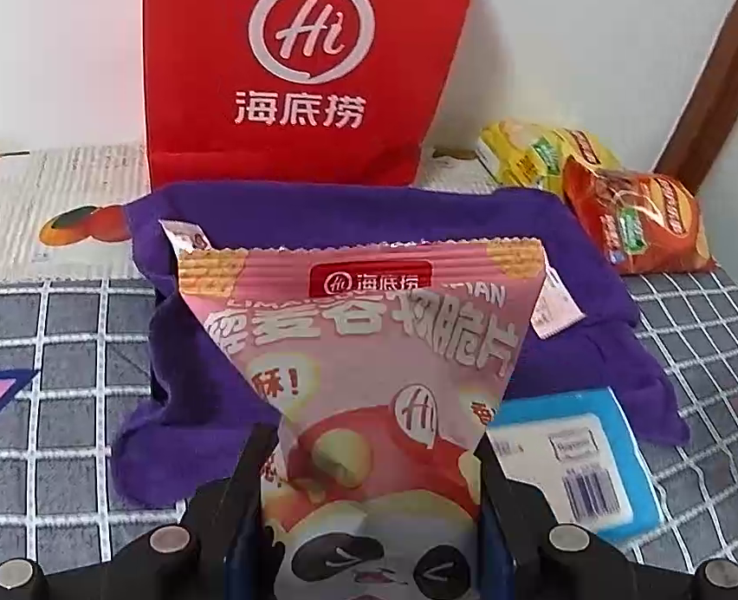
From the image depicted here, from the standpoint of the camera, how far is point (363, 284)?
106 millimetres

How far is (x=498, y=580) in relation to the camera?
7.6 cm

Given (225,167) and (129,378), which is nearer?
(129,378)

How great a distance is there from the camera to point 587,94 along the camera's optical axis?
57.6 cm

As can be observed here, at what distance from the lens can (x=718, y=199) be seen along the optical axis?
25.48 inches

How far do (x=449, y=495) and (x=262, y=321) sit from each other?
0.149 ft

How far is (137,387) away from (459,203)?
28.4 centimetres

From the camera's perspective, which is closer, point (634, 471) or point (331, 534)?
point (331, 534)

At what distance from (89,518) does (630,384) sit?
34.7cm

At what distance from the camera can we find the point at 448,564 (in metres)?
0.09

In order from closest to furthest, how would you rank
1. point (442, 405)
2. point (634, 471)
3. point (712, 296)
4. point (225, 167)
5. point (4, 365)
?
point (442, 405) → point (634, 471) → point (4, 365) → point (225, 167) → point (712, 296)

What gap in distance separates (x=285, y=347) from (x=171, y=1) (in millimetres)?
290

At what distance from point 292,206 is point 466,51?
262 millimetres

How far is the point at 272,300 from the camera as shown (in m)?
0.10

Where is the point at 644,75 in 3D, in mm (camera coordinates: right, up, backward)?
(355, 289, -577)

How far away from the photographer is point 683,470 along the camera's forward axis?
0.32 m

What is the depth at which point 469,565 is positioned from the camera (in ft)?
0.28

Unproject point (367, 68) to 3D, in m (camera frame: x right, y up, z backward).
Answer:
(-0.001, 0.164, -0.354)

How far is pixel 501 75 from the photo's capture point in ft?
1.73

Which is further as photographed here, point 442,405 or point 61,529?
point 61,529

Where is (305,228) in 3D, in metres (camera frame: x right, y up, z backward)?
(-0.047, 0.053, -0.391)

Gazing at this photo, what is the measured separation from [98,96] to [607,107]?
583 millimetres

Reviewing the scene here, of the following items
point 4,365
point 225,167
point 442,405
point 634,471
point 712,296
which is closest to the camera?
point 442,405
